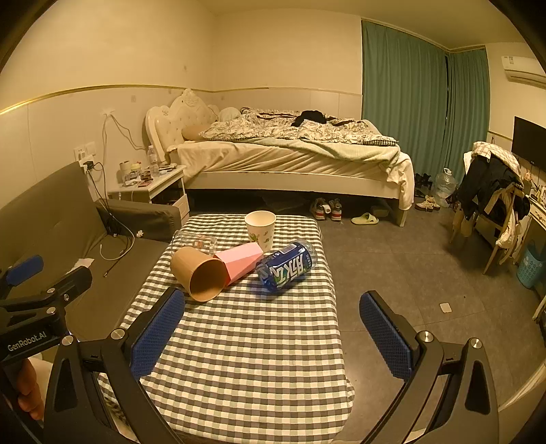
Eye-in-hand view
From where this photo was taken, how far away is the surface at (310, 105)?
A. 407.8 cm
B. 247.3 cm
B.

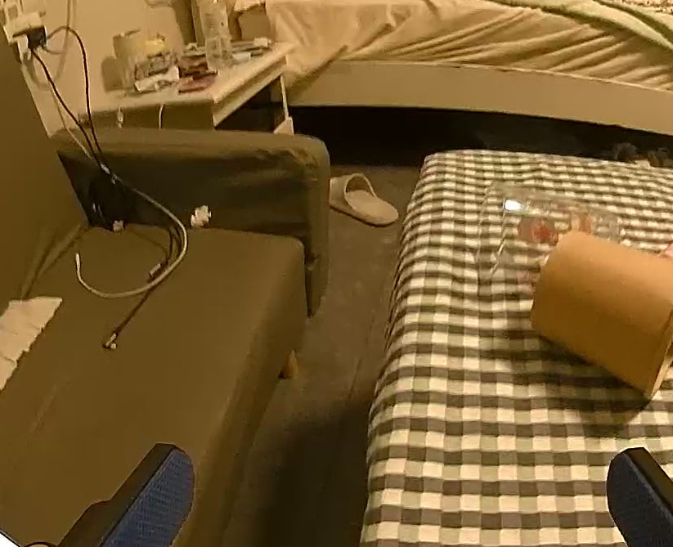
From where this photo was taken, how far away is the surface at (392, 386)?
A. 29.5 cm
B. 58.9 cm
A.

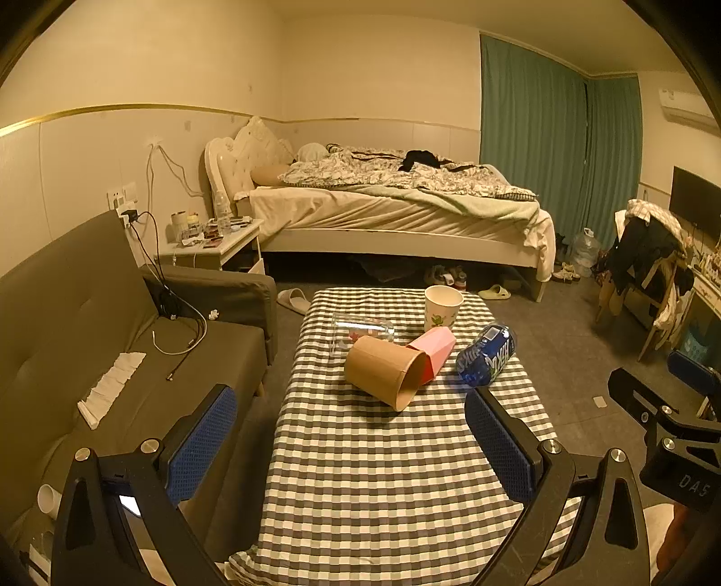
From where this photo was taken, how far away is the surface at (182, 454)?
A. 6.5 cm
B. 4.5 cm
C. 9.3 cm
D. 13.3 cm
A.

